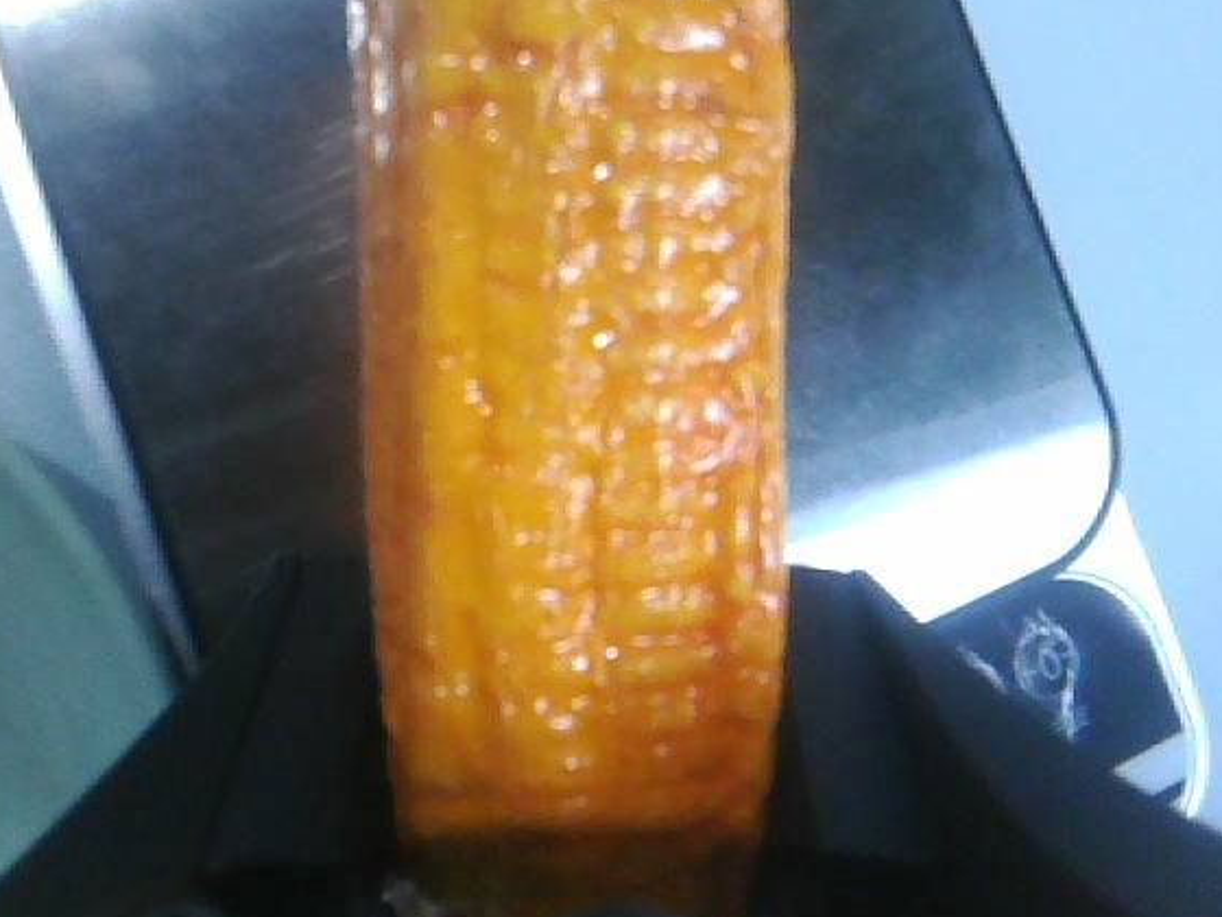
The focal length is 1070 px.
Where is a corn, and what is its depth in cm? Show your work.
Location: (574, 99)
Edges: (364, 443), (781, 429)
Span in the image = √((781 − 364)² + (443 − 429)²) = 417 px
Real span ≈ 3.3 cm
Distance = focal length × real span / span in the image = 1070 × 3.3 / 417 = 8.5 cm
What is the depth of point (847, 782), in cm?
8.3
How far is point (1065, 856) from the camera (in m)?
0.068
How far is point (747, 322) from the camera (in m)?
0.085
